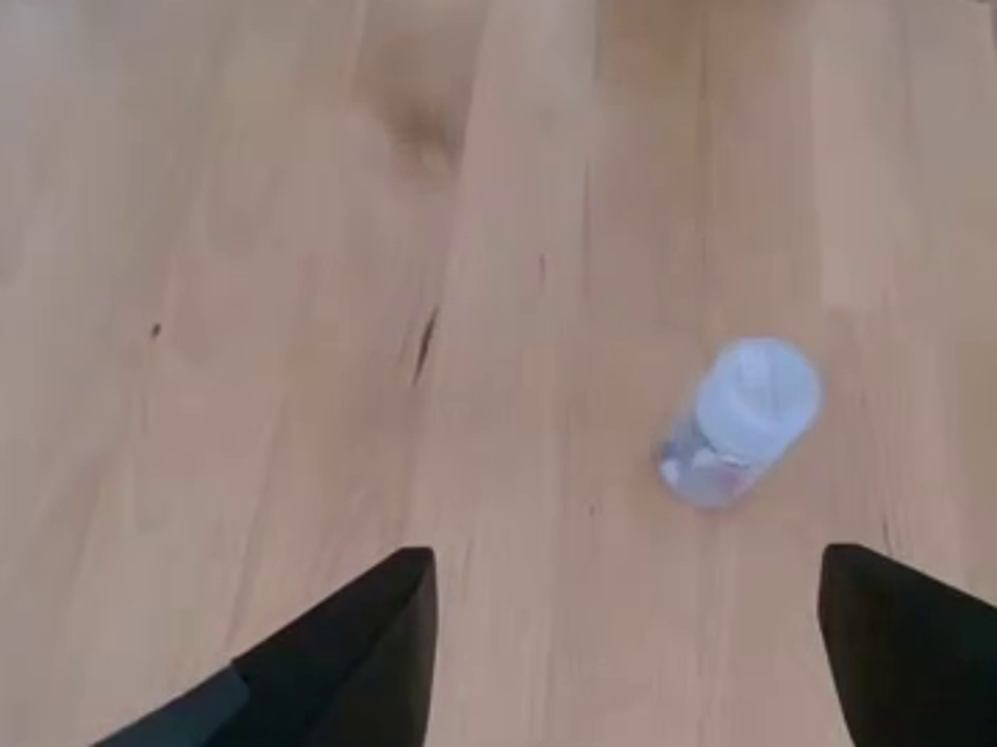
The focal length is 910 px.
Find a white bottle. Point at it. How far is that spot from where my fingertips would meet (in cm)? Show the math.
Where the fingertips would meet: at (648, 589), depth ~ 10.9 cm
White bottle: at (748, 415), depth ~ 25.1 cm
Ahead = object depth - fingertip depth = 25.1 - 10.9 = 14.2 cm
Right of the fingertips ~ 4.2 cm
Down from the fingertips ~ -2.4 cm
Total distance = sqrt(ahead**2 + right**2 + down**2) = sqrt(14.2**2 + 4.2**2 + (-2.4)**2) = 15.0 cm
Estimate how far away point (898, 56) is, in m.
0.405
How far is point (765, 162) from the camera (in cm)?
36.9
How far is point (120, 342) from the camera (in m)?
0.297
